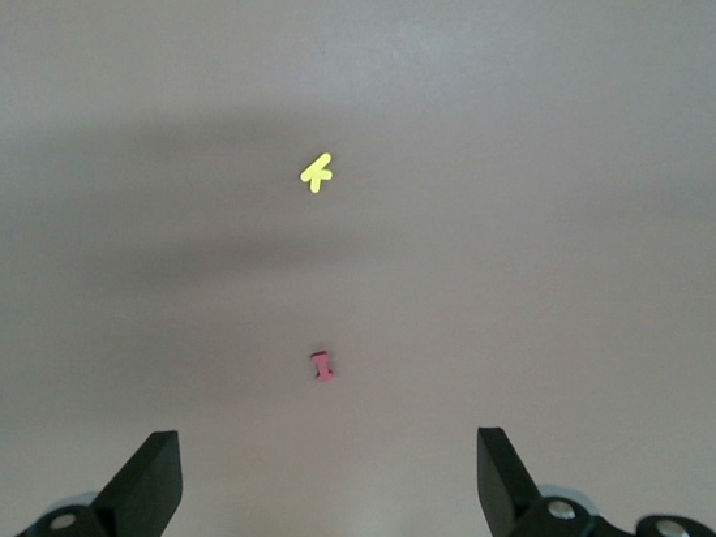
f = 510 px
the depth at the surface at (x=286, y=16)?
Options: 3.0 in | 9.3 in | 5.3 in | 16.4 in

16.4 in

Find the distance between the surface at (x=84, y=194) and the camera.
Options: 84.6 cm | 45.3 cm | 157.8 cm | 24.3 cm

45.3 cm

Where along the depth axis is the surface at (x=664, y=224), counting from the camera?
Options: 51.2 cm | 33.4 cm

51.2 cm

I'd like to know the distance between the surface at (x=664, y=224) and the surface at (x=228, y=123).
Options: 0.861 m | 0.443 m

0.443 m

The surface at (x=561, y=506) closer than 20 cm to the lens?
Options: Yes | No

Yes

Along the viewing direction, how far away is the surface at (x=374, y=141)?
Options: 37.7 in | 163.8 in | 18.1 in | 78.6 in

18.1 in

